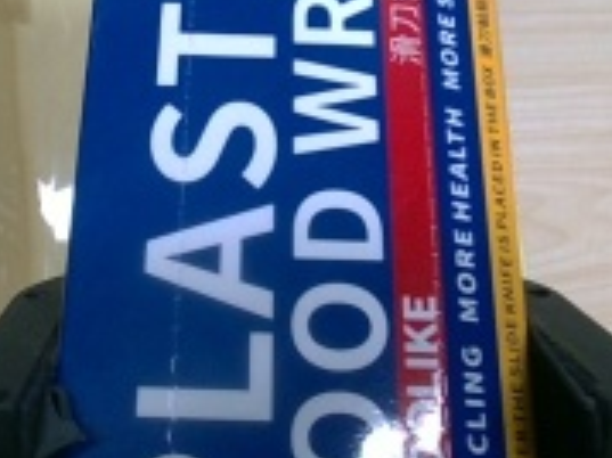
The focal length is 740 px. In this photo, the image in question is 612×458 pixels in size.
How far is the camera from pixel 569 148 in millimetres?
412

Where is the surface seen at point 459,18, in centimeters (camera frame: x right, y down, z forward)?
(2.0, -2.7, 10.3)

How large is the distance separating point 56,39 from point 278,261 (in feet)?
0.979

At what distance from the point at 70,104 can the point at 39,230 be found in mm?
62

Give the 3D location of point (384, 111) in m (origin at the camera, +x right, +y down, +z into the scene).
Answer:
(0.009, -0.015, 0.096)

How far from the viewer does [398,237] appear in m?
0.090

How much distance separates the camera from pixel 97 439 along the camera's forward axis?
77 mm

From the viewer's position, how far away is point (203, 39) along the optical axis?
0.097 meters

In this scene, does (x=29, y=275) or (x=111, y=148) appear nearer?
(x=111, y=148)

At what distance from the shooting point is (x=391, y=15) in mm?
101

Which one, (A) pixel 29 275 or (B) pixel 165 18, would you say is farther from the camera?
(A) pixel 29 275

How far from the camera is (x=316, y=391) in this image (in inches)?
3.24

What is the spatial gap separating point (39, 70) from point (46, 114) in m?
0.022

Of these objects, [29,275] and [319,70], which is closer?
[319,70]

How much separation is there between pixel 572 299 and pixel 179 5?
1.130 ft

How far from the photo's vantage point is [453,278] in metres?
0.089

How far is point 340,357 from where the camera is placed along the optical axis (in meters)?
0.084

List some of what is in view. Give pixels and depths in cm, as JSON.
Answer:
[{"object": "plastic wrap box", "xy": [288, 346], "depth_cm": 8.4}]
